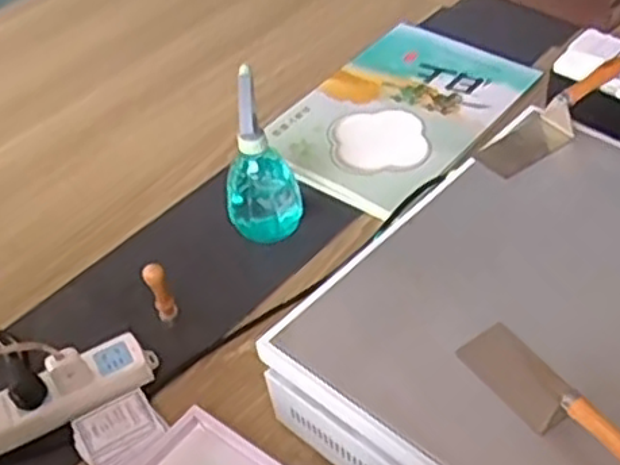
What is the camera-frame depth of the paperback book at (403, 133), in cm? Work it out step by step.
Opposite edges: (311, 186), (485, 50)
Real size parallel to the image plane ≈ 29.9 cm
Size in the image = √((485 − 311)² + (186 − 50)²) = 221 px
Focal length ≈ 810 px
Depth = focal length × real size / size in the image = 810 × 29.9 / 221 = 109.6 cm
